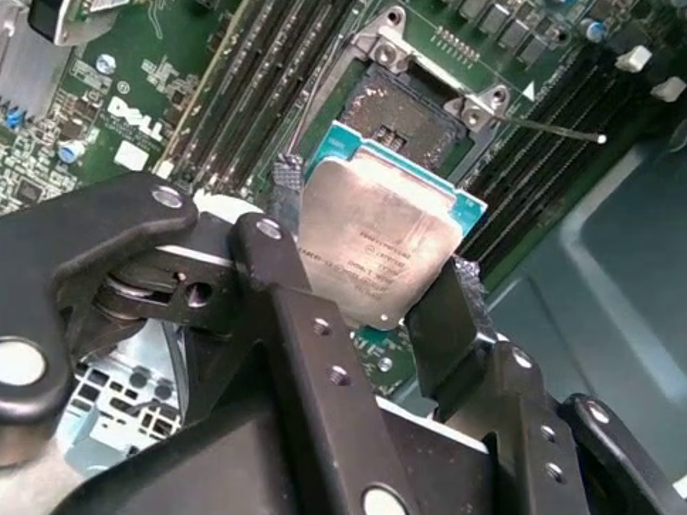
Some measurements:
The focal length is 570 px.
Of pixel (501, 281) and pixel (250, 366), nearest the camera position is pixel (250, 366).
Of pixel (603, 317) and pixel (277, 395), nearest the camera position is pixel (277, 395).
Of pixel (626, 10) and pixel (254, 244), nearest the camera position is pixel (254, 244).
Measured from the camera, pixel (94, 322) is 0.094m away.
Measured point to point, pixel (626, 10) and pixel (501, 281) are 0.129m apart.
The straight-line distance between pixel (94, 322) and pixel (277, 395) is 0.039m.
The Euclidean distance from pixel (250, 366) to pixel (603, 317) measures 0.173m.
